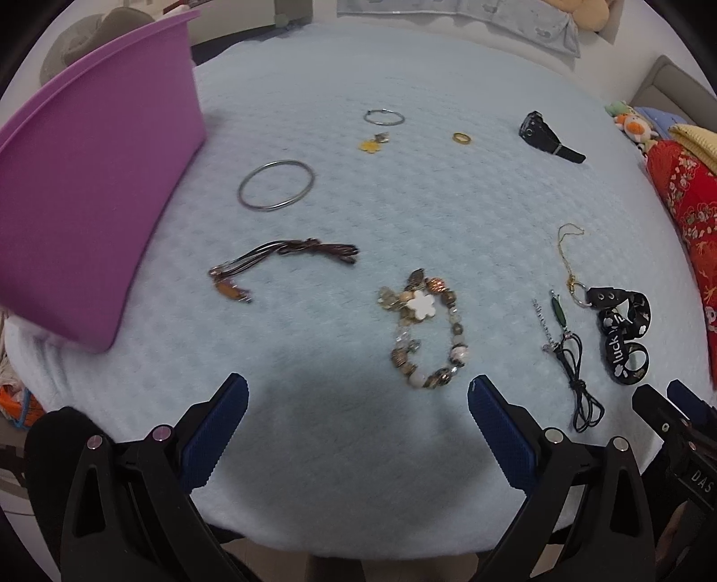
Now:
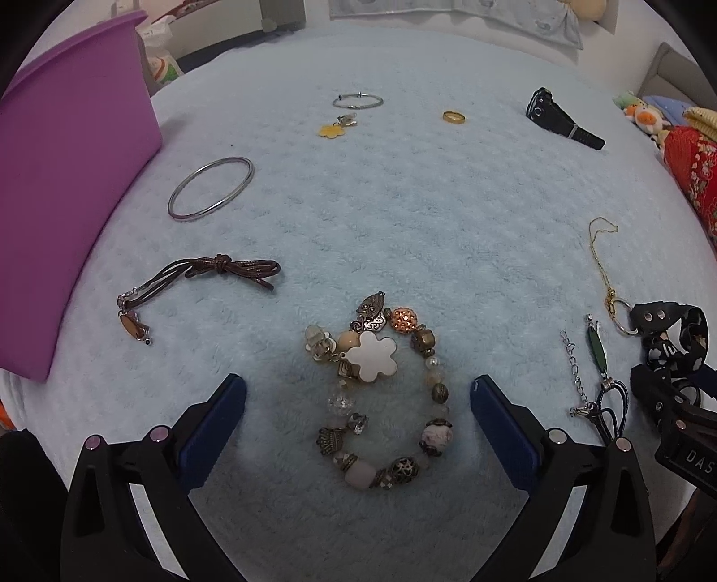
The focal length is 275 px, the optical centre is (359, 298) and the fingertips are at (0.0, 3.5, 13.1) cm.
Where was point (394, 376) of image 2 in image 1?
[433, 318]
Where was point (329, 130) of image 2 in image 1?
[368, 145]
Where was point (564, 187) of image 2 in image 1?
[543, 200]
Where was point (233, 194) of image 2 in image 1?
[303, 193]
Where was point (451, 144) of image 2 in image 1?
[460, 164]
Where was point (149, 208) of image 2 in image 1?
[219, 197]
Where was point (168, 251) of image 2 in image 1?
[253, 235]
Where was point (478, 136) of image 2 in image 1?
[481, 156]
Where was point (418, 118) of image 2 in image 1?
[434, 139]
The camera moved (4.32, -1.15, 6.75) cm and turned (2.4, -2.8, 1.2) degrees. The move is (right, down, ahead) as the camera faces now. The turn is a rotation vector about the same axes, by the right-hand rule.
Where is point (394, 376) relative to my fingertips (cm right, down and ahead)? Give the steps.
Same point in image 1: (433, 318)
Lens distortion: small
Corrected for the turn = (433, 318) rotated by (-2.4, 2.8, -1.2) degrees = (448, 328)
Disparity in x = 448 - 394 = 54 px
Pixels from centre = 448 - 359 = 89 px
Depth = (focal length * move right - pixels from centre * move ahead) / disparity = (275 * 4.32 - 89 * 6.75) / 54 = (1188 - 600.75) / 54 = 587.25 / 54 = 10.9 cm
Right of the camera = (x - centre x) * depth / focal length = (394 - 359) * 10.9 / 275 = 1.4 cm
Down from the camera = (y - centre y) * depth / focal length = (376 - 298) * 10.9 / 275 = 3.1 cm
Offset = (right, down, depth) - fingertips = (1.4, 3.1, 10.9) - (0.0, 3.5, 13.1) = (1.4, -0.4, -2.2) cm
Between the fingers? yes
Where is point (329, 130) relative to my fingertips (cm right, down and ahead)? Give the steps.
Same point in image 1: (368, 145)
Lens distortion: too large to triangulate
Depth ~ 19.5 cm
Right of the camera ~ -2.5 cm
Down from the camera ~ -13.9 cm
Offset = (right, down, depth) - fingertips = (-2.5, -13.9, 19.5) - (0.0, 3.5, 13.1) = (-2.5, -17.4, 6.4) cm
Between the fingers? no
